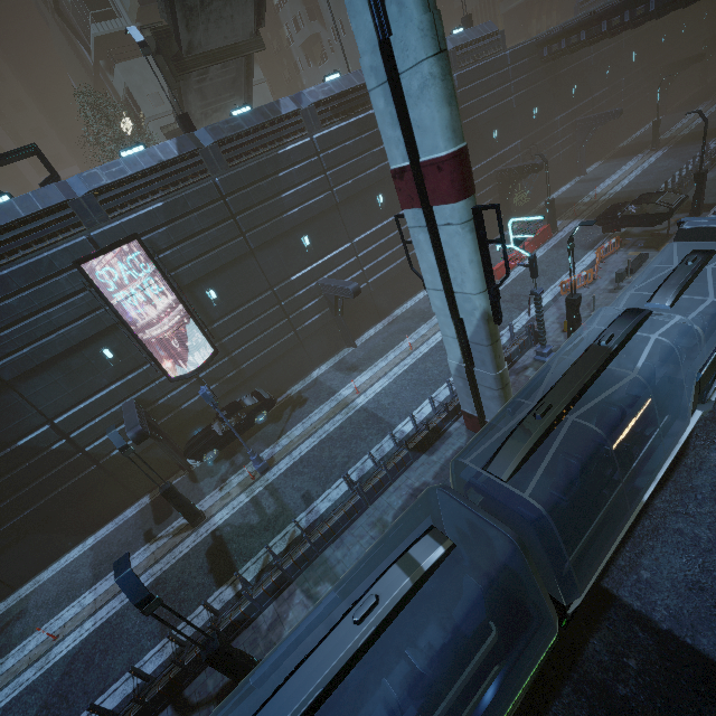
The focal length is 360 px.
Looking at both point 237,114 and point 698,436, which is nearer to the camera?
point 698,436

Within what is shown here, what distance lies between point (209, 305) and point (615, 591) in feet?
64.2

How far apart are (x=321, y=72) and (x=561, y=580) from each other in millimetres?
52124

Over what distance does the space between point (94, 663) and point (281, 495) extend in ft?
26.6

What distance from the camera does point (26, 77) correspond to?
208 ft

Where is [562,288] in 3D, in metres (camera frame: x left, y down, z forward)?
(-11.09, -3.80, 19.45)

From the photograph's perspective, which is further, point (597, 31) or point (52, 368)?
point (597, 31)

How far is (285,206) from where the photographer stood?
64.1ft

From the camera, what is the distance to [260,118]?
1836 cm

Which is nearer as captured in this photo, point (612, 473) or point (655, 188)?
point (612, 473)

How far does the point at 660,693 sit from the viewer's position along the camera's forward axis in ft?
26.6

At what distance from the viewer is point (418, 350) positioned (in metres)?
20.8

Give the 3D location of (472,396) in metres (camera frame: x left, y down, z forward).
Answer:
(-4.10, 1.38, 12.80)

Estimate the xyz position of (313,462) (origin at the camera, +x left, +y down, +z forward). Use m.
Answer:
(2.04, 4.82, 16.50)

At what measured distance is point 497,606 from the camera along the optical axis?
8.35 m

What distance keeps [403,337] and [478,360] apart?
1107 cm

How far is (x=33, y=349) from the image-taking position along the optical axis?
49.1 feet

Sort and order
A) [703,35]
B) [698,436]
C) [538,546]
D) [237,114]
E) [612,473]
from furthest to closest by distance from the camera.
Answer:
[703,35], [237,114], [698,436], [538,546], [612,473]

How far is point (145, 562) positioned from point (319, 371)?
1276 centimetres

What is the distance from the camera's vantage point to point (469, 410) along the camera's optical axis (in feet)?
45.2

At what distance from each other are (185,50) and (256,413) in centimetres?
1866

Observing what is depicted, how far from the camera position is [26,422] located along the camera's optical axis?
15.6 meters

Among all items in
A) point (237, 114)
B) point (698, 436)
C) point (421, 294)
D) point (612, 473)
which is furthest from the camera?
point (421, 294)
